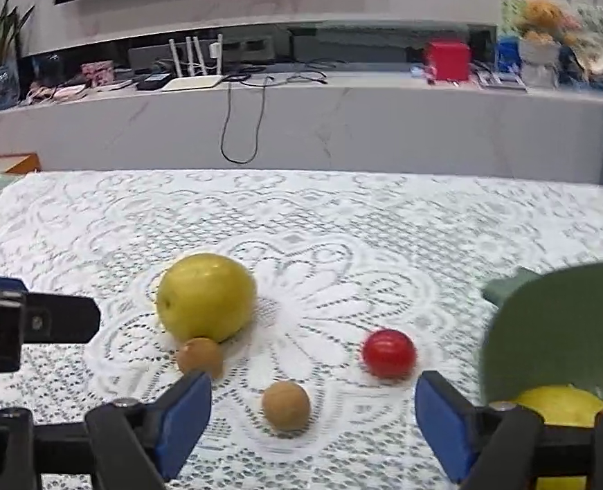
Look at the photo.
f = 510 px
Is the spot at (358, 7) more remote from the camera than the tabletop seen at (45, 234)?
Yes.

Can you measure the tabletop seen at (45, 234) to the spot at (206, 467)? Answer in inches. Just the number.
14.5

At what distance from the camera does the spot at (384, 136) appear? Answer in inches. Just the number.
62.2

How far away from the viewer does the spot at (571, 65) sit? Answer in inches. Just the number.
59.4

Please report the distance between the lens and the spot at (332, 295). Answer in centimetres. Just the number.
38.5

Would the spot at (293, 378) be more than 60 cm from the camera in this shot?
No.

